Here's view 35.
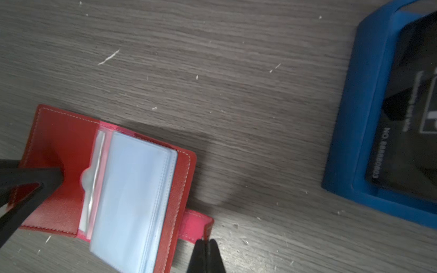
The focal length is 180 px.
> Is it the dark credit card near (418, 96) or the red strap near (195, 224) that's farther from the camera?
the red strap
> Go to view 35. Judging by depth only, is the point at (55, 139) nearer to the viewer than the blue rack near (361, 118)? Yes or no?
no
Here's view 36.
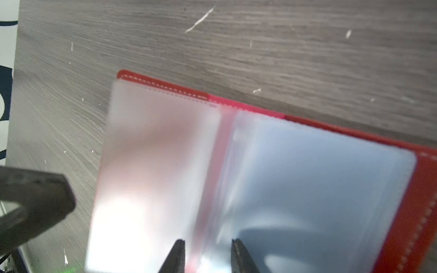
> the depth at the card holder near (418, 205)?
~6.6 centimeters
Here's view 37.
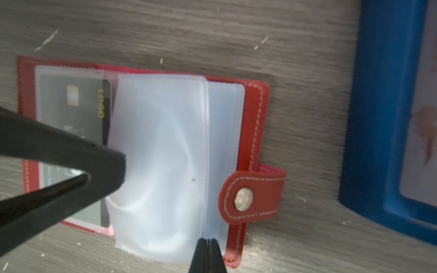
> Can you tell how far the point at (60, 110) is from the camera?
~9.2 centimeters
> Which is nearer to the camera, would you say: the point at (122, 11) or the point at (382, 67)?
the point at (382, 67)
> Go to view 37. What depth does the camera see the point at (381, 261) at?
~9.6 centimeters
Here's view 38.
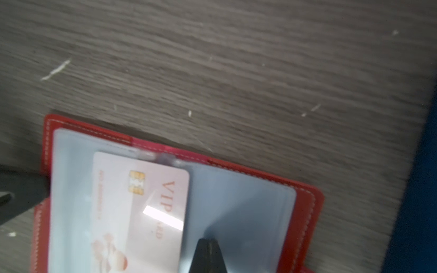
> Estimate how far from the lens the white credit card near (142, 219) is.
~9.5 centimeters
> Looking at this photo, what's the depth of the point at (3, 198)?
~8.5 centimeters
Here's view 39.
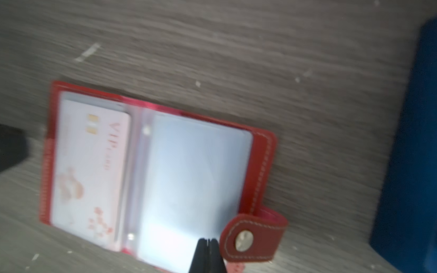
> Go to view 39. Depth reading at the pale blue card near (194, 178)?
~10.2 centimeters
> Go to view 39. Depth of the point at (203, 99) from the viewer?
~10.8 centimeters
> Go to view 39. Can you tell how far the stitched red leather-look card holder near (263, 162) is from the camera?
~10.0 centimeters
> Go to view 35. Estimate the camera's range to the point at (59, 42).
~16.3 centimeters
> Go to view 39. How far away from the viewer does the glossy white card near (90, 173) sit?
~11.6 centimeters
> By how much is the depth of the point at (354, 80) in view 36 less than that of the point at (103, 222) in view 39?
3.8 centimeters
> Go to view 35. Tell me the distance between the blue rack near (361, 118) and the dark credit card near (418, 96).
~2.3 centimeters
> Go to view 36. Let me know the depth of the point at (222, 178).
~10.1 centimeters
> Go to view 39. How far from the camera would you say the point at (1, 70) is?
~13.7 centimeters
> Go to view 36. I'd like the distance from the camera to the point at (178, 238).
~10.6 centimeters
